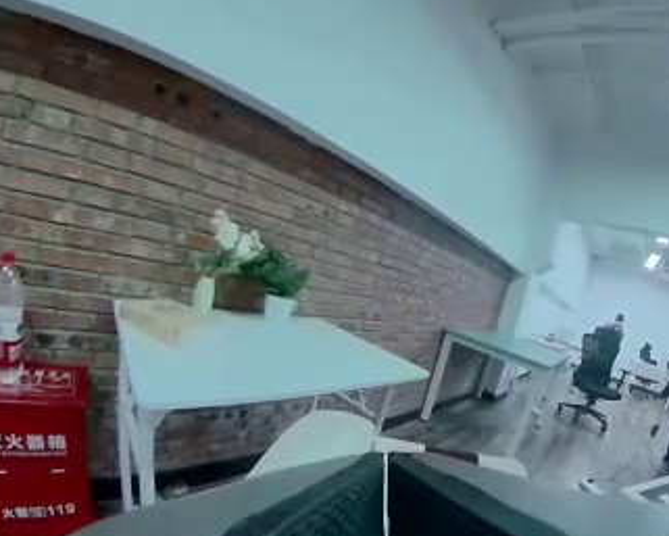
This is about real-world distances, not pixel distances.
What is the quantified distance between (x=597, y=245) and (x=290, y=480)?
20.722 feet

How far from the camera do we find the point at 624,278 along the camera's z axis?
4.260 metres

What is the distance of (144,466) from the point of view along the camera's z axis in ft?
1.725

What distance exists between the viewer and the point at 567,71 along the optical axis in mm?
1998

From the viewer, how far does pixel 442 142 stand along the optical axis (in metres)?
1.548

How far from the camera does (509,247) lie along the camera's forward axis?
2415mm

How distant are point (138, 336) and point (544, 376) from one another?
2.039 metres

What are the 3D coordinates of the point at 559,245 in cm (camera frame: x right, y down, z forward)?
(233.2, -28.7, 279.5)

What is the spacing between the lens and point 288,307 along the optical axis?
1.108 m

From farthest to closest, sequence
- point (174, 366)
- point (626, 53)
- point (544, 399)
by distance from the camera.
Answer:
point (544, 399) → point (626, 53) → point (174, 366)

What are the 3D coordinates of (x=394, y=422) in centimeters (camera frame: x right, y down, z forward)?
(39.6, 105.9, 196.9)

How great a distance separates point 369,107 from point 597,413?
3854 millimetres

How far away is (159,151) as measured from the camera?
2.935ft

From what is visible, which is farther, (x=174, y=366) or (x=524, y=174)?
(x=524, y=174)

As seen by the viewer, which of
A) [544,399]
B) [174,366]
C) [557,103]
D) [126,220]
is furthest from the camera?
[544,399]

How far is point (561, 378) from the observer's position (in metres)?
3.794

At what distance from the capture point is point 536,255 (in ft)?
9.197

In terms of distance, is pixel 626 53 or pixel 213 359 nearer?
pixel 213 359

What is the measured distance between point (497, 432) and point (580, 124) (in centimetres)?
326.0

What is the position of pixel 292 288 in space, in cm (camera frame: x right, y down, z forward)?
(-14.5, 7.1, 109.0)

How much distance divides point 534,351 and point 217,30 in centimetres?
252.4

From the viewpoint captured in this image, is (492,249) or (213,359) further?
(492,249)

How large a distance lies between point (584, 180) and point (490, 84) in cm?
175.8
